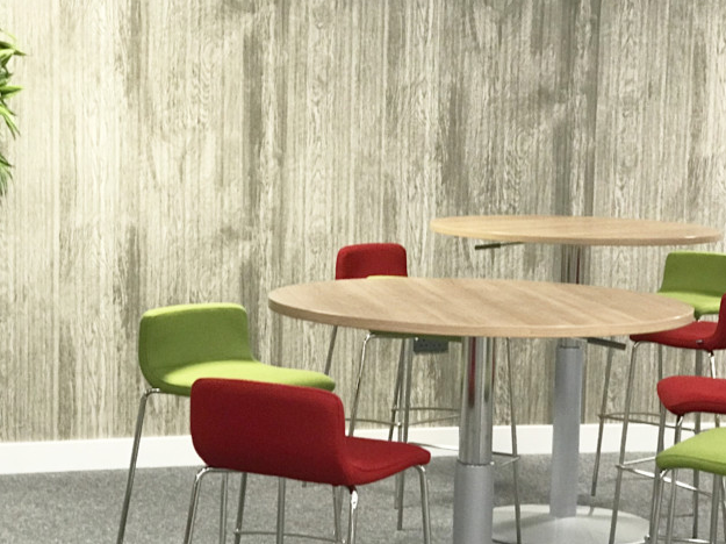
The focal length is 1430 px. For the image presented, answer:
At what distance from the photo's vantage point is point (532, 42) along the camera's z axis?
6.69 meters

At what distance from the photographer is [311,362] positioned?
661 centimetres

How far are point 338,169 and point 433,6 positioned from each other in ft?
2.83

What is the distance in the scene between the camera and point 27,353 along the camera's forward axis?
6.21 meters

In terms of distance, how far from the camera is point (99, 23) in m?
6.20

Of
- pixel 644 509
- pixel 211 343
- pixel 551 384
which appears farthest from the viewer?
pixel 551 384

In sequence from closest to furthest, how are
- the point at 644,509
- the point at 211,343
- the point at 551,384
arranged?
the point at 211,343
the point at 644,509
the point at 551,384

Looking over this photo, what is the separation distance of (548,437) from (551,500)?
1.35 m

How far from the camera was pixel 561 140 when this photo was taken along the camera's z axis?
6.76 meters

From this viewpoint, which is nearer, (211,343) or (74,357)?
(211,343)

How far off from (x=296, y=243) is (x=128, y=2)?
1.28m

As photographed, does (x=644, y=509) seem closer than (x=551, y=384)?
Yes

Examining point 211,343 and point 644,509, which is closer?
point 211,343

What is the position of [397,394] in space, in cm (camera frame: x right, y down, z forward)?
(14, 50, 581)

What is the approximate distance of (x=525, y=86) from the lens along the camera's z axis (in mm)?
6700

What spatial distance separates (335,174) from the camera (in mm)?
6524

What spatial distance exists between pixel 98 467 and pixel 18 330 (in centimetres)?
70

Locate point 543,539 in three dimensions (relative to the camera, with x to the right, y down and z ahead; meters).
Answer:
(0.66, 0.98, 5.22)

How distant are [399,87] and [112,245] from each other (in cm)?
148

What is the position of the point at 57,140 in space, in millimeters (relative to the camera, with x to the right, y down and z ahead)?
(-1315, -567, 6190)

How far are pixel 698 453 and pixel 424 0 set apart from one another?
369cm

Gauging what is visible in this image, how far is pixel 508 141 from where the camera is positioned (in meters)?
6.70

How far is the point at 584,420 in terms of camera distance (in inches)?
270
